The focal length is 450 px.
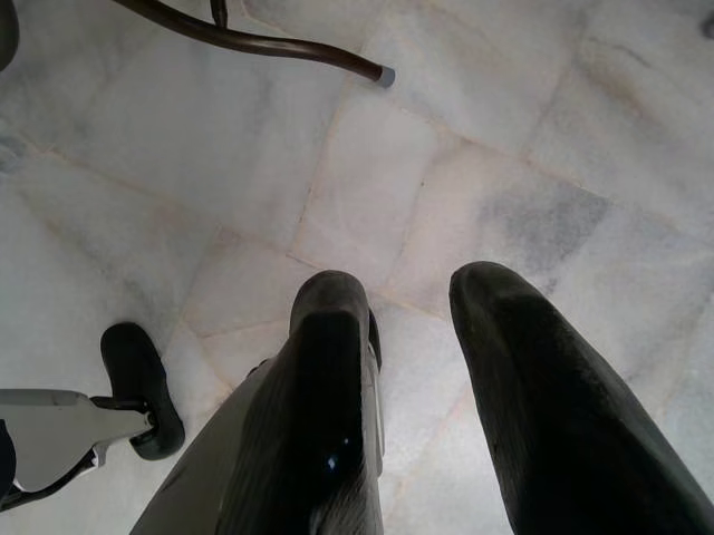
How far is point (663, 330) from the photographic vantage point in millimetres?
629

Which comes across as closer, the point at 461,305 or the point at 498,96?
the point at 461,305

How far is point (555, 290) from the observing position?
631mm

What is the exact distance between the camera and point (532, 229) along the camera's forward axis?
632 mm

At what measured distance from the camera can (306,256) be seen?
636 mm

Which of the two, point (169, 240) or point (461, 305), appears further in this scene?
point (169, 240)

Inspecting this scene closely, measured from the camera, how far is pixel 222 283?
638 millimetres

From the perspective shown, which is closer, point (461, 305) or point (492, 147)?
point (461, 305)

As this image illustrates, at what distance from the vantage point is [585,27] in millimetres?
640

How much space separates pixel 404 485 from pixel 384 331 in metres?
0.220

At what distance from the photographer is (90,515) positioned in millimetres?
640

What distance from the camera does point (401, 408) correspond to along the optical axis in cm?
62.8

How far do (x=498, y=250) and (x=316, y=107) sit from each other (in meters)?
0.331

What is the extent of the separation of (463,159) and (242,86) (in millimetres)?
337

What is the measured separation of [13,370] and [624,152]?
93.7cm

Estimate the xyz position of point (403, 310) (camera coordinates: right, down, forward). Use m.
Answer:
(0.067, 0.070, 0.631)

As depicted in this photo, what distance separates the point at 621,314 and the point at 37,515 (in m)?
0.888

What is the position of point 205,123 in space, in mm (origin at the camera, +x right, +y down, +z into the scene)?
(-218, -200, 646)

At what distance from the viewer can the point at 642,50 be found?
0.638 metres

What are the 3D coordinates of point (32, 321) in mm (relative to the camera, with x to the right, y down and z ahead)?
(-471, 89, 646)

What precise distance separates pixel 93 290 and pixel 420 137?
522 millimetres
